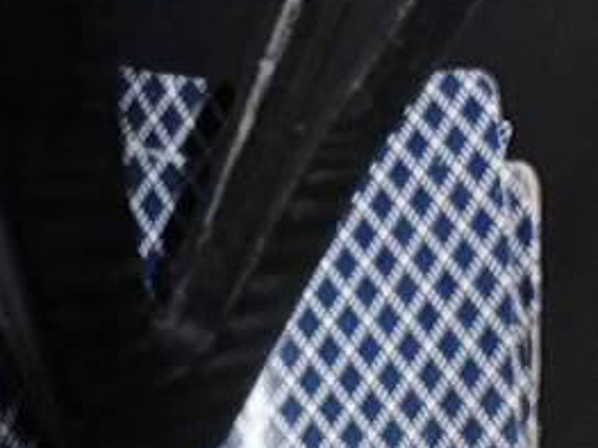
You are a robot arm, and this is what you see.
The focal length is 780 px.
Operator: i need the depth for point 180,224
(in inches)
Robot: 2.7 inches
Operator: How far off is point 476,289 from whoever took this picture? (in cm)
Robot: 7.7 centimetres
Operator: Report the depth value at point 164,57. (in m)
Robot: 0.323 metres
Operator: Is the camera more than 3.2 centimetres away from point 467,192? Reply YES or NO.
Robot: YES
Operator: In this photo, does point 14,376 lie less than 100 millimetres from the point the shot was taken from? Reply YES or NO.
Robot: YES
